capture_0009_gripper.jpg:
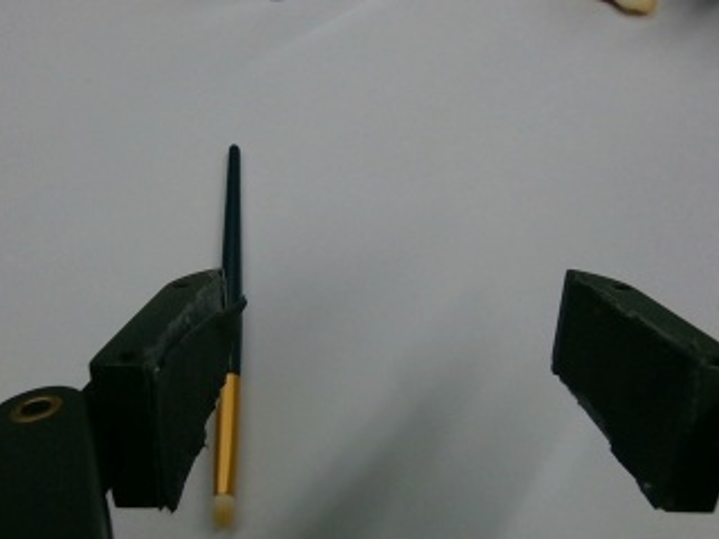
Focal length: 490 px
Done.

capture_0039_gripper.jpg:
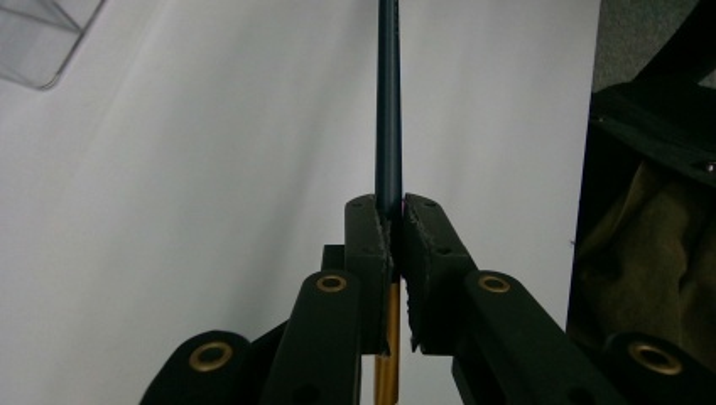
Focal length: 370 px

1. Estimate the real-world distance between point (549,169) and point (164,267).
Around 22.5 cm.
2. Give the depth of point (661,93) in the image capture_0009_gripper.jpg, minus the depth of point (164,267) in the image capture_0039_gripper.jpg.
6.5 cm.
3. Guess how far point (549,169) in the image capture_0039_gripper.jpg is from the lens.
Around 21.7 cm.
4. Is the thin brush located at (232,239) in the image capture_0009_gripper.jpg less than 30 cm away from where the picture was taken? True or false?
True.
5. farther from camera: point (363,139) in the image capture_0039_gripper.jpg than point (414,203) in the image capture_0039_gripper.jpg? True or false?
True.
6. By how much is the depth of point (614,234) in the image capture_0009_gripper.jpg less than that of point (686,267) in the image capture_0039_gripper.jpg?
5.6 cm.
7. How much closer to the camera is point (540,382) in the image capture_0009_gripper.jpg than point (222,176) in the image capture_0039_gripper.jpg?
4.5 cm.
